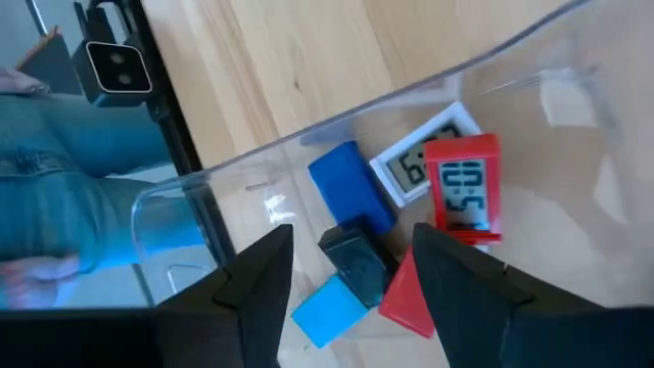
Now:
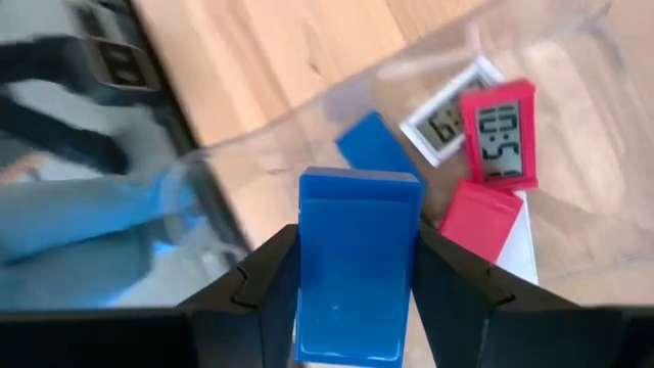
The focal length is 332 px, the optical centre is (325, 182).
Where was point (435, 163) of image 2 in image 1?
[401, 203]
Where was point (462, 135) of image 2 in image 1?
[428, 182]
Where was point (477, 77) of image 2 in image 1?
[451, 122]
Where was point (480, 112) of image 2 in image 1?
[445, 166]
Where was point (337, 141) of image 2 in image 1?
[311, 168]
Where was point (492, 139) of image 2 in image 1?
[456, 192]
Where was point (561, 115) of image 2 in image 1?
[540, 170]
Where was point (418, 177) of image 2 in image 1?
[386, 212]
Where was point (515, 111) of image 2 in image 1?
[481, 168]
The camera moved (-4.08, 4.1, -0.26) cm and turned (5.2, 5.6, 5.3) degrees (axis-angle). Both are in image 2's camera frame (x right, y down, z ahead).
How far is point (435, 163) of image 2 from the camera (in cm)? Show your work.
Match in image 1: (401, 203)
Lens distortion: small
Without the rotation = (401, 203) rotated by (-5.2, -5.6, -5.3) degrees = (371, 227)
Shift in x = 371 − 435 = -64 px
Pixels from centre = 371 − 325 = 46 px
Depth = (focal length × move right − pixels from centre × move ahead) ÷ shift = (332 × (-4.08) − 46 × (-0.26)) ÷ (-64) = (-1354.56 − (-11.96)) ÷ (-64) = -1342.6 ÷ (-64) = 21.0 cm
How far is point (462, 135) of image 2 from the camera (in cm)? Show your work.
Match in image 1: (428, 182)
Lens distortion: small
Without the rotation = (428, 182) rotated by (-5.2, -5.6, -5.3) degrees = (395, 204)
Shift in y = 204 − 135 = 69 px
Pixels from centre = 204 − 182 = 22 px
Depth = (focal length × move down − pixels from centre × move ahead) ÷ shift = (332 × 4.1 − 22 × (-0.26)) ÷ 69 = (1361.2 − (-5.72)) ÷ 69 = 1366.92 ÷ 69 = 19.8 cm
